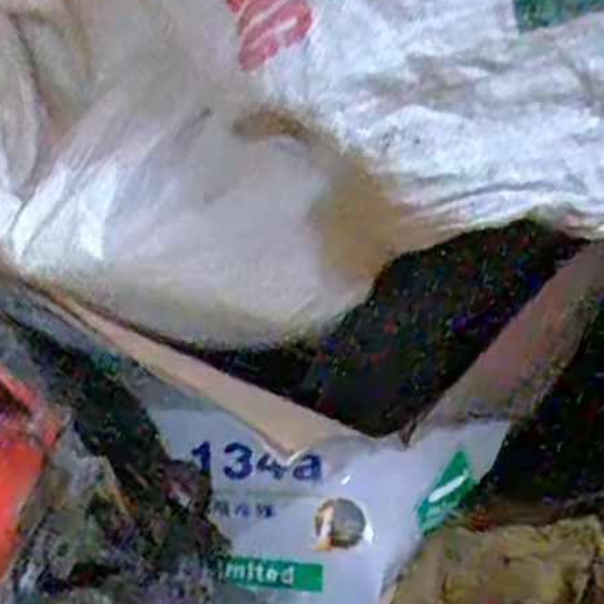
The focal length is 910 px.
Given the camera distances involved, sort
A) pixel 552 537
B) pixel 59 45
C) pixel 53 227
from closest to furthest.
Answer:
1. pixel 53 227
2. pixel 59 45
3. pixel 552 537

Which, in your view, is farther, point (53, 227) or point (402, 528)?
point (402, 528)

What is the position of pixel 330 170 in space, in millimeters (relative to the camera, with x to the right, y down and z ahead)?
(14, -66, 467)

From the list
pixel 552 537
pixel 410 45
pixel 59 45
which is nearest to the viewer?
pixel 410 45

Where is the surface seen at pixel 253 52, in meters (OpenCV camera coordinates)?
(-0.022, -0.116, 0.438)

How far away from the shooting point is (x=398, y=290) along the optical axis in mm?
532

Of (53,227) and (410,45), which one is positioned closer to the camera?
(410,45)

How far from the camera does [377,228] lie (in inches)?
19.42

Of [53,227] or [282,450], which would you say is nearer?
[53,227]

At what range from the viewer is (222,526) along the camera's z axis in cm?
64.0

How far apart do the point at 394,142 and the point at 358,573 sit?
35.2cm

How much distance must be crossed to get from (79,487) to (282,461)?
0.589ft

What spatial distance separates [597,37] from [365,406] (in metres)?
0.27

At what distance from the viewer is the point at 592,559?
0.67 m

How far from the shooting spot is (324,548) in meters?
0.64

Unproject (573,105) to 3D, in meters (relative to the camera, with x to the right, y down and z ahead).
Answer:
(0.136, -0.098, 0.461)

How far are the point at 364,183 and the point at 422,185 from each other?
0.104 ft

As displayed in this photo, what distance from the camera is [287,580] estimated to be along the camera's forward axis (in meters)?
0.64

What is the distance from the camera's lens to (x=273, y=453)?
62.7 cm

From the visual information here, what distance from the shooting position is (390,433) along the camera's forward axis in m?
0.62

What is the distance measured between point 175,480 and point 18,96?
27.8 centimetres

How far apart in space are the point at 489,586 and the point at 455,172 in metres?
0.37

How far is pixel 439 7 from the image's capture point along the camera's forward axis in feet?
1.41
